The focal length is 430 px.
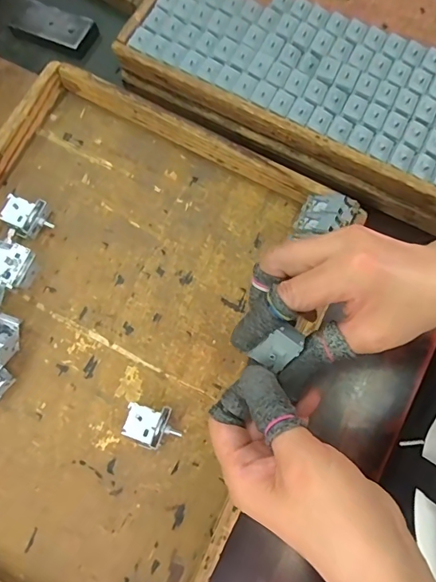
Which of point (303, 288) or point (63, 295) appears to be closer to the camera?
point (303, 288)

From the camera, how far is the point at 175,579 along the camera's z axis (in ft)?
1.309

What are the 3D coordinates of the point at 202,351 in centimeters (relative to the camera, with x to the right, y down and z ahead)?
(-1.6, 6.3, 45.1)

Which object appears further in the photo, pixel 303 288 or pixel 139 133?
pixel 139 133

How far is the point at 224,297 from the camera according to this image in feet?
1.529

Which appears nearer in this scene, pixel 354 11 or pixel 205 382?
pixel 205 382

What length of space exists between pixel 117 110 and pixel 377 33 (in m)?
0.312

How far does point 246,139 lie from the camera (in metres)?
0.517

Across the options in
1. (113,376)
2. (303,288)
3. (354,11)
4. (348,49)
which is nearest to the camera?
(303,288)

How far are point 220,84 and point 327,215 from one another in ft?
0.629

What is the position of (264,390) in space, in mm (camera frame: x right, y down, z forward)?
(28, 59, 257)

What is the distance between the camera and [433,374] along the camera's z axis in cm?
45.2

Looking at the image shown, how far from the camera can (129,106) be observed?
1.588ft

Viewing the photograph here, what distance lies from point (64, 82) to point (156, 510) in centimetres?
47.2

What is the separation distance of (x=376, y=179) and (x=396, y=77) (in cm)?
12.2

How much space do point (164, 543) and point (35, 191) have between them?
386 millimetres

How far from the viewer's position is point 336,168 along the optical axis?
19.01 inches

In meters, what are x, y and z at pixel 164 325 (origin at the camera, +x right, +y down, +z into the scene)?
(-0.057, 0.037, 0.455)

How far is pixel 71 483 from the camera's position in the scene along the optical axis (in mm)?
411

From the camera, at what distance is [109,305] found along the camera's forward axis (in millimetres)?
457

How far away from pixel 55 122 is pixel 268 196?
262mm

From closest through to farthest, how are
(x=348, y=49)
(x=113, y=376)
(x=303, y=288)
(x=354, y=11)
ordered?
(x=303, y=288)
(x=113, y=376)
(x=348, y=49)
(x=354, y=11)

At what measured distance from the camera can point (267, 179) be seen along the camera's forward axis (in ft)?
1.595
